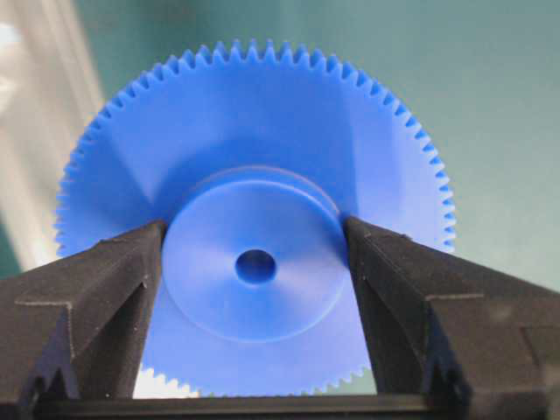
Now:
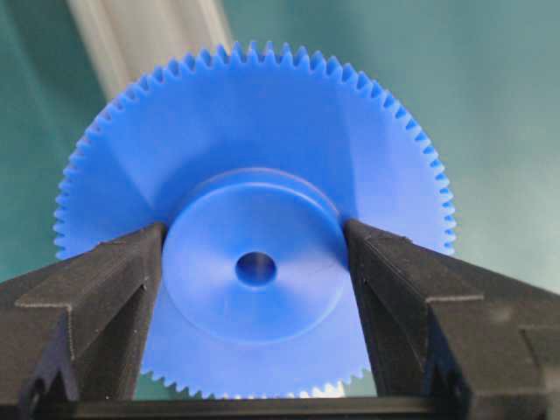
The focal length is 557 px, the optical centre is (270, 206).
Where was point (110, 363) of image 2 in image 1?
on the gripper
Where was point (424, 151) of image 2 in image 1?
moved
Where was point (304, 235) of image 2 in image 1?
moved
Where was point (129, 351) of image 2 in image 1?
on the gripper
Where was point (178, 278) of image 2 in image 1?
moved
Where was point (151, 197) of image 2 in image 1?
moved
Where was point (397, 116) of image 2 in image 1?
moved
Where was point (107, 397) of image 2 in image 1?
on the gripper
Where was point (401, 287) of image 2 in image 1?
on the gripper
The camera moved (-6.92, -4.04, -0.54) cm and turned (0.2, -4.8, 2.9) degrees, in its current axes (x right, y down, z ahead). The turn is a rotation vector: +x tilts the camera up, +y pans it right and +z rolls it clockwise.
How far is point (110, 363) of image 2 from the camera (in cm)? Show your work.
Match in image 1: it moves with the camera, so can't triangulate
Depth: about 12.7 cm
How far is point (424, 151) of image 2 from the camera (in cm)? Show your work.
Match in image 1: it moved, so can't triangulate
Depth: about 16.1 cm
